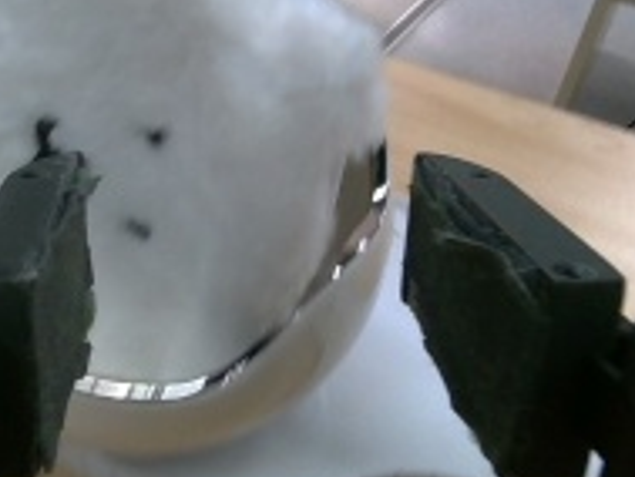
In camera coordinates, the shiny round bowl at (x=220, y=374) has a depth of 16.0cm.
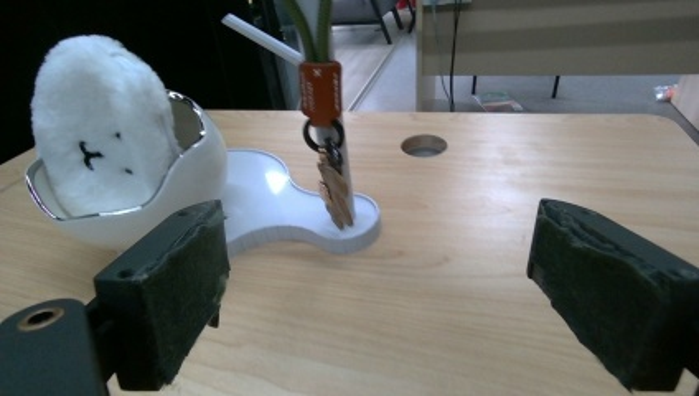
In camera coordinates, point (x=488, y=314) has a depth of 22.1cm.
